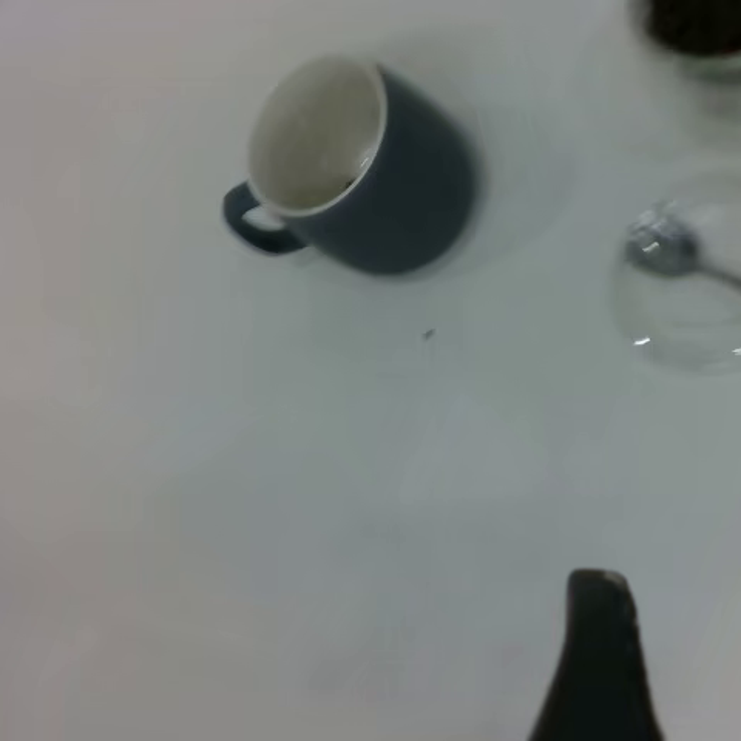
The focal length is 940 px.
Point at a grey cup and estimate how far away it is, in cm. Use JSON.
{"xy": [368, 170], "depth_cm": 40.6}
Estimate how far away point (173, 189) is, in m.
0.591
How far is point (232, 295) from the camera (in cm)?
55.2
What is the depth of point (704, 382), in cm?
41.4
